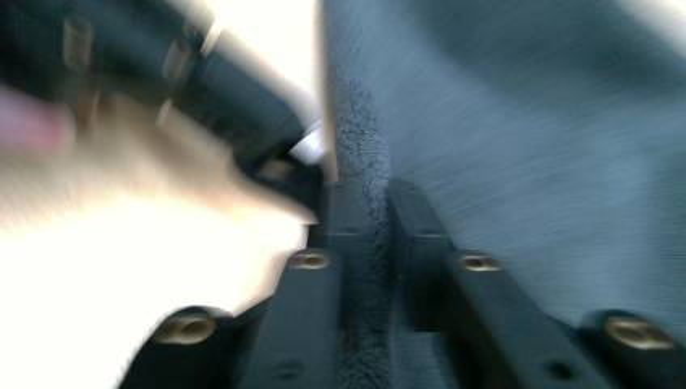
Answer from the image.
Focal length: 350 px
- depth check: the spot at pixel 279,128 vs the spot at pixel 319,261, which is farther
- the spot at pixel 279,128
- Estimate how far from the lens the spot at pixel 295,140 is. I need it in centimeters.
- 12.5 centimeters
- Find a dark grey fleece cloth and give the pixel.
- 525,122
